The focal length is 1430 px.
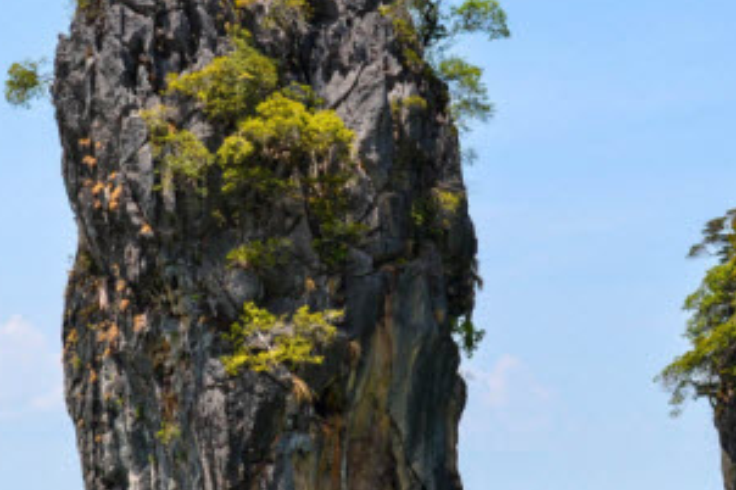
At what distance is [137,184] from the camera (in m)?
29.2

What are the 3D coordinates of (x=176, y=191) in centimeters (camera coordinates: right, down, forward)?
(-388, -109, 2893)

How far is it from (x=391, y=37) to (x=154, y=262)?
7325 millimetres

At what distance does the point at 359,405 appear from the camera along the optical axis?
29.4 meters

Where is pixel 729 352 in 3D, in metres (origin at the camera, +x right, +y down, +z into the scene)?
(10.28, 3.07, 41.61)

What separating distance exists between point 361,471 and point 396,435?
1.04 m

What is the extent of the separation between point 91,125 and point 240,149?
421 centimetres

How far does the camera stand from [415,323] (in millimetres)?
30166

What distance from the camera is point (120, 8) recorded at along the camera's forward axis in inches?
1226

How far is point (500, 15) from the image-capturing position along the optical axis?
1340 inches

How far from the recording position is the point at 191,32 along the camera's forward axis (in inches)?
1220

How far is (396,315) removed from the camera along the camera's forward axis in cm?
2997

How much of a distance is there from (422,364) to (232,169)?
580 cm

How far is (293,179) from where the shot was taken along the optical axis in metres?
29.3

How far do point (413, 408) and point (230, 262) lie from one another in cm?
497

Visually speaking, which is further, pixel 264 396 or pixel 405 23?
pixel 405 23

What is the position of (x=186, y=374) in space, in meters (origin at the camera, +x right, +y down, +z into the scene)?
(-3.70, 2.63, 28.96)

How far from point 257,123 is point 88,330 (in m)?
7.01

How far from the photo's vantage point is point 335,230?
2955 cm
